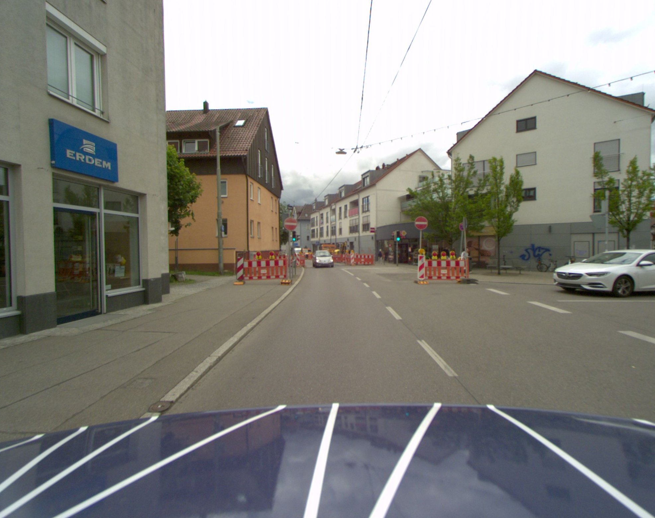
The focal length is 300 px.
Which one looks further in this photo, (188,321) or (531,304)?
(531,304)

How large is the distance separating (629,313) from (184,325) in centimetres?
1057

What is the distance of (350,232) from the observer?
1994 inches

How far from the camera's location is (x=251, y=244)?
2179 centimetres

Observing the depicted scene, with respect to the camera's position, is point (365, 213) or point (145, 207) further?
point (365, 213)

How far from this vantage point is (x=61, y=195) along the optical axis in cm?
762

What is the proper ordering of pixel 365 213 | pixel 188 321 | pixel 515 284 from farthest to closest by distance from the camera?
pixel 365 213, pixel 515 284, pixel 188 321

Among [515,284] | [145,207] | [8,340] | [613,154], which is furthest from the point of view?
[613,154]

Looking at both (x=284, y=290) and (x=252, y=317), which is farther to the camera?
(x=284, y=290)

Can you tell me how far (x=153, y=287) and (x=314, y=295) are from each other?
5.14m

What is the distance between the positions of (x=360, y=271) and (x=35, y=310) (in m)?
18.0

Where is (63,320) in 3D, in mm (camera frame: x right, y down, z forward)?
(-6162, 1428, 7275)

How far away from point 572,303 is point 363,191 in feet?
124

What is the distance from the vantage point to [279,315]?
7914mm

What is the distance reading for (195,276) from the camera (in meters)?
18.2

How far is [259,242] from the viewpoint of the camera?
23748 millimetres

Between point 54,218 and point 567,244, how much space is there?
2814cm

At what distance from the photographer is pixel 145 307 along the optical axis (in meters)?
8.24

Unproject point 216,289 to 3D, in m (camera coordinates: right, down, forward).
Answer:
(-4.72, 1.26, 13.01)

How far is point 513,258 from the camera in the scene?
24046mm

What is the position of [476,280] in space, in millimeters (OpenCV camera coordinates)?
(7690, 1104, 15274)

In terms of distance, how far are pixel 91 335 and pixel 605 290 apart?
1293 centimetres

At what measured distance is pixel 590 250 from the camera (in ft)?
69.6
